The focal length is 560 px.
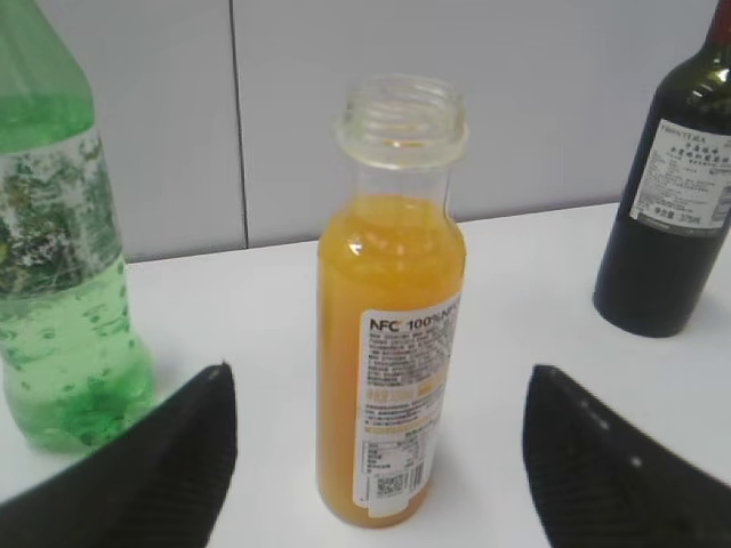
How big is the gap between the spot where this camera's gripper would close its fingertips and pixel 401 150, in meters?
0.072

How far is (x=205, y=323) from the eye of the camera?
341 mm

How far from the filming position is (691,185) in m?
0.304

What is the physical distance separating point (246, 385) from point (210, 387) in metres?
0.202

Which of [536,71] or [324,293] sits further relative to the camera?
[536,71]

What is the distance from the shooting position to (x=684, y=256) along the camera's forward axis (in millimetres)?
327

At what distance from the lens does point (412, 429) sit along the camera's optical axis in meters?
0.212

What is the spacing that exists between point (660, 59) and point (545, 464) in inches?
17.80

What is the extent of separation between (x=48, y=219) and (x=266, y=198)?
21.3 cm

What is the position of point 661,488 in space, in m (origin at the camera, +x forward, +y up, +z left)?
(0.074, -0.030, -0.038)

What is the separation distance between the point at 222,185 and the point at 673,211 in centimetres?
28.4

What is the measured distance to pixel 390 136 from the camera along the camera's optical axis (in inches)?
6.15

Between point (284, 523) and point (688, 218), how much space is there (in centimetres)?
26.2

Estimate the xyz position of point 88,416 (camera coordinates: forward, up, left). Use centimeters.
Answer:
(25.3, -7.1, 12.6)

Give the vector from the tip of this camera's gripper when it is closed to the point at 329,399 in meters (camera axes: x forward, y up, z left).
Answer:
(0.093, -0.022, 0.018)

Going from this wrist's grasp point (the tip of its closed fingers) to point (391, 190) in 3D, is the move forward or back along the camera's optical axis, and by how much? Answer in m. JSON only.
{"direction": "forward", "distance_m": 0.043}

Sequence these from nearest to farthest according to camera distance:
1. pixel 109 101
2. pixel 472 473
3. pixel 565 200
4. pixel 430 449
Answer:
1. pixel 430 449
2. pixel 472 473
3. pixel 109 101
4. pixel 565 200

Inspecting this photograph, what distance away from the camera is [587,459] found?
90 millimetres

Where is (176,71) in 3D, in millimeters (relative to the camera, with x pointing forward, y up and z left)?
(344, 113, 118)

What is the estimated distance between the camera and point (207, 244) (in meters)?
0.410

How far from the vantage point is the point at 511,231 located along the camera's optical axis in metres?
0.461

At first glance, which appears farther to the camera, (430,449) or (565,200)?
(565,200)

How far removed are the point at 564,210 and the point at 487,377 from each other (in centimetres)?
24.3

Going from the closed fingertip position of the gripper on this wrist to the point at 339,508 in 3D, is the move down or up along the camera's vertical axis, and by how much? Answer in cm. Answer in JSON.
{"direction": "down", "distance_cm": 7.2}

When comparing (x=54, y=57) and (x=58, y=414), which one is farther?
(x=58, y=414)

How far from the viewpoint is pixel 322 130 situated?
1.298ft

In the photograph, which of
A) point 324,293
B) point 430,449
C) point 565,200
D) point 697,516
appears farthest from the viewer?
point 565,200
